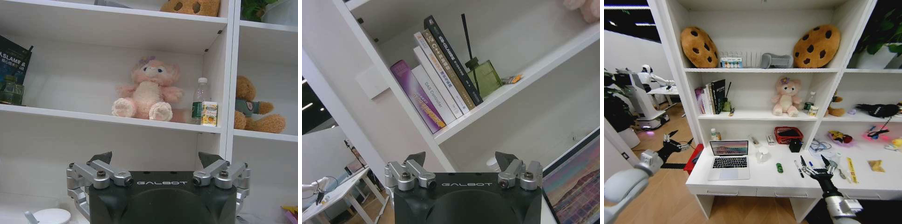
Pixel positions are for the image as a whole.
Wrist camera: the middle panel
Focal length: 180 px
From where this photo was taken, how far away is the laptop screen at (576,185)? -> 350 mm
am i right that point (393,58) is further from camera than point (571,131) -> nope
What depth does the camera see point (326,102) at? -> 615 mm
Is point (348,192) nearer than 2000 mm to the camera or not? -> nope
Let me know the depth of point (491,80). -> 553 mm
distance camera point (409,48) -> 635 mm
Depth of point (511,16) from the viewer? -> 677 mm
